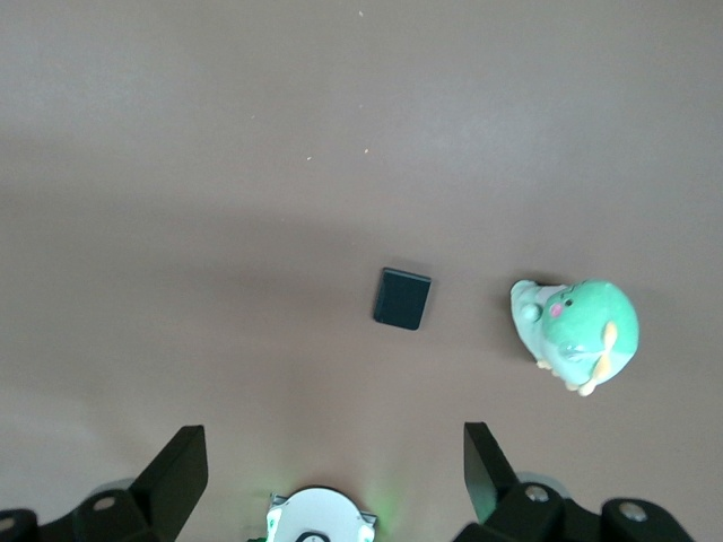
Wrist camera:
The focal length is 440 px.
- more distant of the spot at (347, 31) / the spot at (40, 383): spot at (40, 383)
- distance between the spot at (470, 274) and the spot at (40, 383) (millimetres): 749
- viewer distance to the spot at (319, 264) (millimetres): 663
